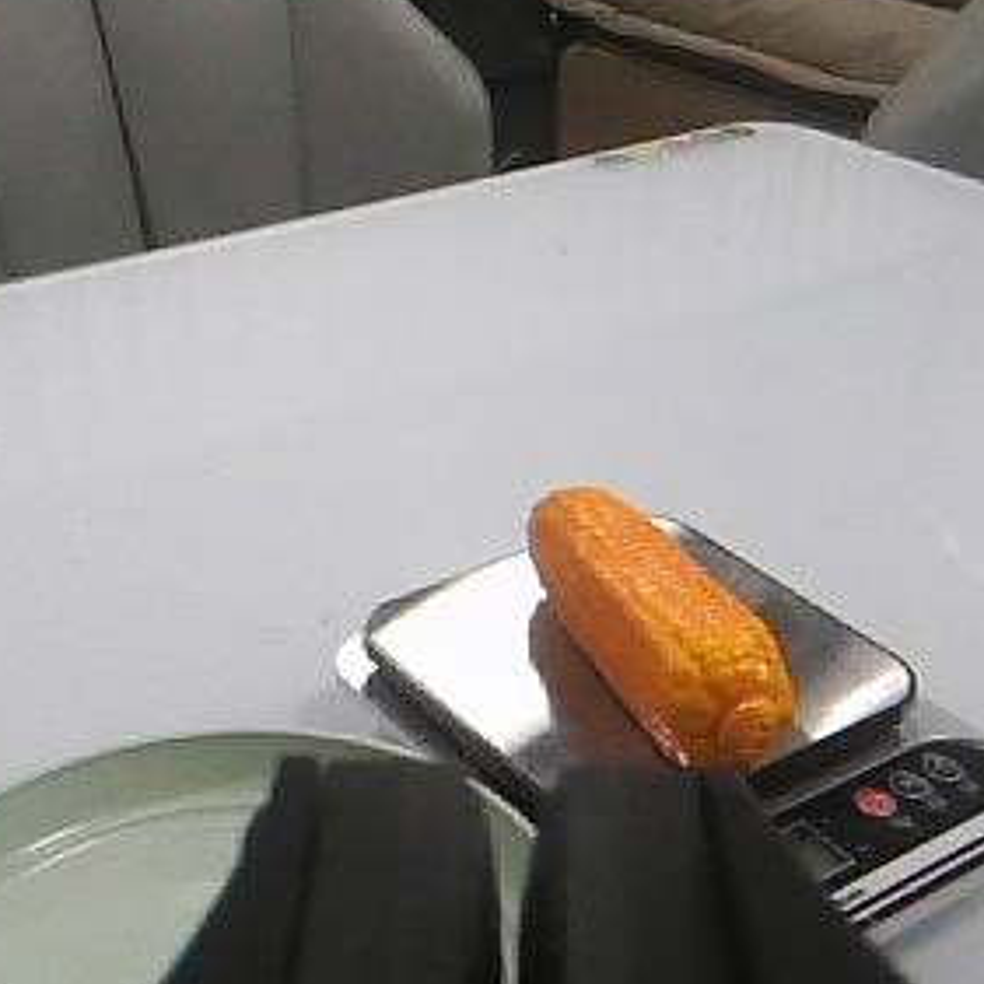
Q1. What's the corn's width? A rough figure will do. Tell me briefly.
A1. Approximately 5 cm.

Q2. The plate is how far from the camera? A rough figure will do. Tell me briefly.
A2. Close to 47 cm.

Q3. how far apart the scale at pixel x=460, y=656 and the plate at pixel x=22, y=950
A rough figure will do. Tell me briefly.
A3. Roughly 16 cm.

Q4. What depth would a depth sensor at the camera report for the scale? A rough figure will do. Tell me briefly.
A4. I'd estimate 55 cm.

